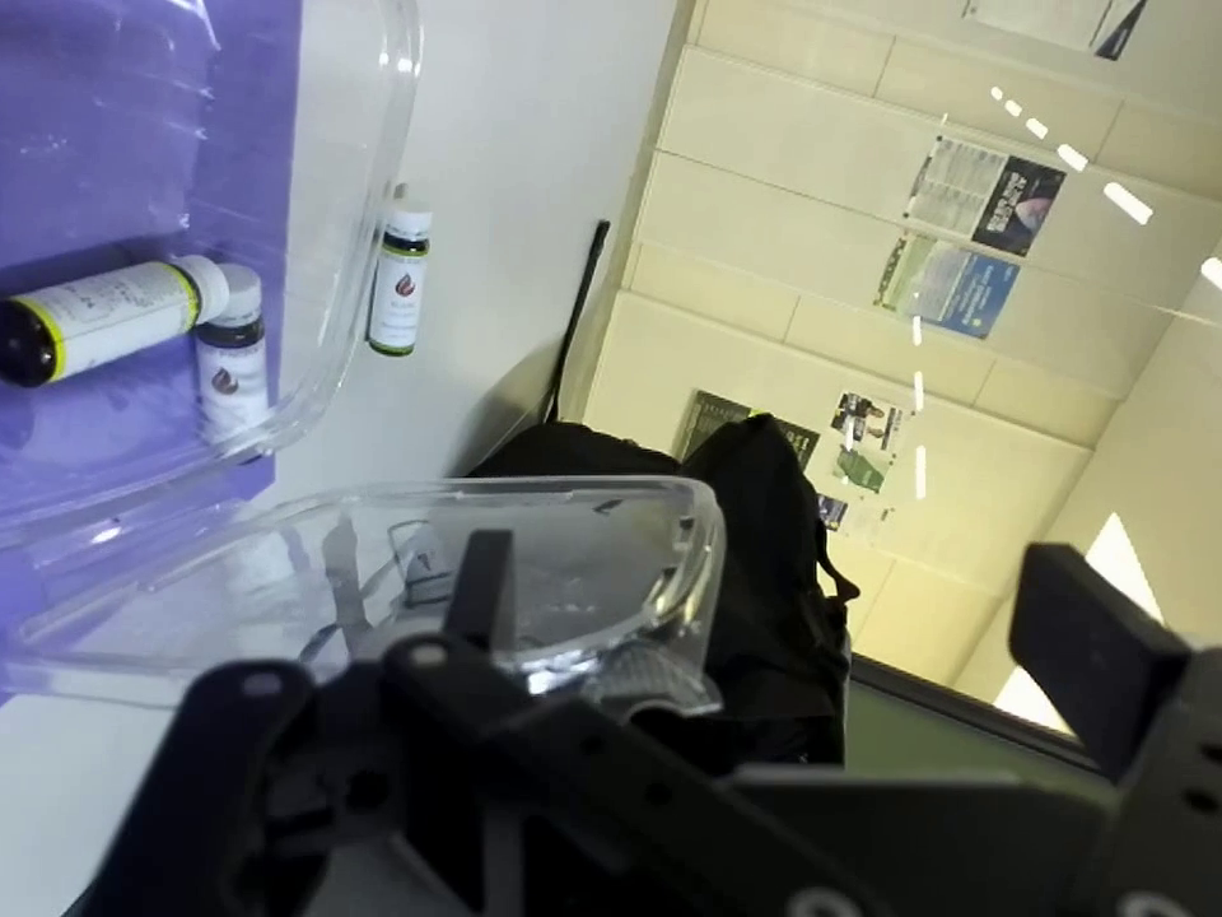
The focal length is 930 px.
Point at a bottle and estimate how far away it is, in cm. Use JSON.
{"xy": [50, 333], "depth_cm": 24.3}
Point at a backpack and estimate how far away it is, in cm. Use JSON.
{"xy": [779, 653], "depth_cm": 71.7}
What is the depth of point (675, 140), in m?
4.59
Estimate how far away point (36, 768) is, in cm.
34.9
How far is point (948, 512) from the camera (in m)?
4.91
